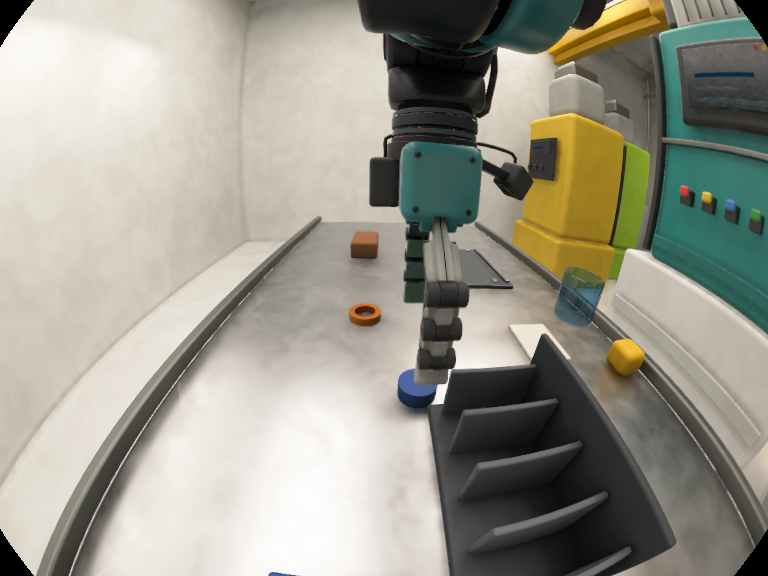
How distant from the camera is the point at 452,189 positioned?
0.157 metres

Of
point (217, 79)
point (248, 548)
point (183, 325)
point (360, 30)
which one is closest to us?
point (248, 548)

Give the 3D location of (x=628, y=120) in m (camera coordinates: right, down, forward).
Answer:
(3.508, -2.403, 2.247)

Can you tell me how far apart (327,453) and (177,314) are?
97.51 inches

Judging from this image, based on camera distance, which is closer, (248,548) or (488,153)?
(248,548)

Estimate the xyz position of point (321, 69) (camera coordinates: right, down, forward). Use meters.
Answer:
(-0.875, -3.060, 2.901)

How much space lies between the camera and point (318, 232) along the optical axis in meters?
0.964

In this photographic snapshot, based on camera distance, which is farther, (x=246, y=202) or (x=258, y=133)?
(x=246, y=202)

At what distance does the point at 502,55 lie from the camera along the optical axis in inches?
107.63

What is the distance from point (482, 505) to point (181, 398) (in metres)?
0.336

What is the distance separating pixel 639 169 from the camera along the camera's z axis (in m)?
2.338

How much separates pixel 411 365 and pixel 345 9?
15.332ft

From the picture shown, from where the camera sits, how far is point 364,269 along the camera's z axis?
63.6cm

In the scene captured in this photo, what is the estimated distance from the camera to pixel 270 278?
0.577m

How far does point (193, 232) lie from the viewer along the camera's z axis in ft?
8.457

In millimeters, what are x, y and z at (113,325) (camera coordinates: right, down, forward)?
(-2201, 305, 1429)

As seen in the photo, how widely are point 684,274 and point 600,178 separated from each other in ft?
5.461

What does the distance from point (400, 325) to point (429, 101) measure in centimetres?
33.0

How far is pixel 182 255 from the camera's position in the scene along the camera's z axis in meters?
2.408

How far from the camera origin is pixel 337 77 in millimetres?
2968

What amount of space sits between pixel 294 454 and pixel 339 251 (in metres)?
0.606

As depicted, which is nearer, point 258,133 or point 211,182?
point 211,182

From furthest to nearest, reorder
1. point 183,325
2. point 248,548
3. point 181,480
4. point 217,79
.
point 217,79
point 183,325
point 181,480
point 248,548
